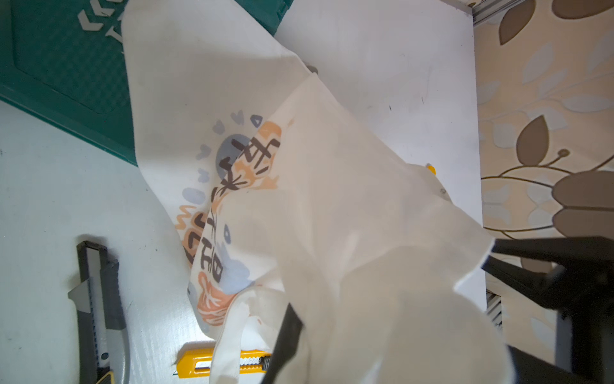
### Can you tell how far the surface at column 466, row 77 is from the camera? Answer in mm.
Roughly 505 mm from the viewpoint.

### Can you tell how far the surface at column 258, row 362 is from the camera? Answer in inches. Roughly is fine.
Around 10 in.

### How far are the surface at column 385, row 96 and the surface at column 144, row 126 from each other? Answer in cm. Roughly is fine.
35 cm

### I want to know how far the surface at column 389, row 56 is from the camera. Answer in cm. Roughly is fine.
Roughly 38 cm.

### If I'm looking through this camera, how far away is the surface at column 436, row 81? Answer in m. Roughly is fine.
It's roughly 0.45 m from the lens.

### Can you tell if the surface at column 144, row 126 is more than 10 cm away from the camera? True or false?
true

